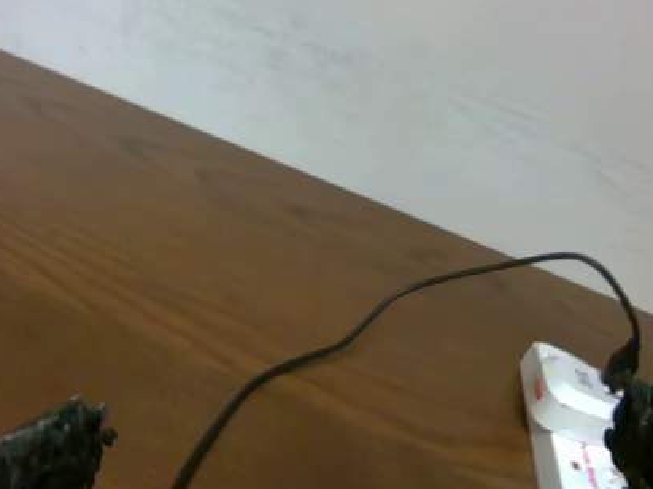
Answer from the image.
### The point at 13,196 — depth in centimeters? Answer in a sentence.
That's 42.1 cm.

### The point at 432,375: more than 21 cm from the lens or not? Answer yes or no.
yes

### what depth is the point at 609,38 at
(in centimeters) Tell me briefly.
Depth: 49.8 cm.

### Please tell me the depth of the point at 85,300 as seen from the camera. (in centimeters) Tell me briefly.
34.3 cm.

